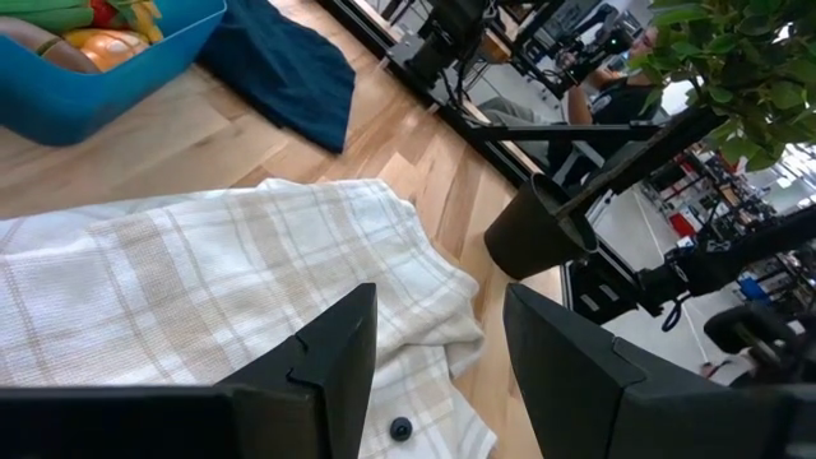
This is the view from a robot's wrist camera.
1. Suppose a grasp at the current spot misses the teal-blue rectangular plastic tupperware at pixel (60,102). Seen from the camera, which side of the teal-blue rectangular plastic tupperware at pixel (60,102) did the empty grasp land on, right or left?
right
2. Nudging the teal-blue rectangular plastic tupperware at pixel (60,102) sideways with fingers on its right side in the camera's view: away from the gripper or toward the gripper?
away from the gripper
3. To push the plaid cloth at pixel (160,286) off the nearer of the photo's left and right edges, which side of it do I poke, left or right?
right
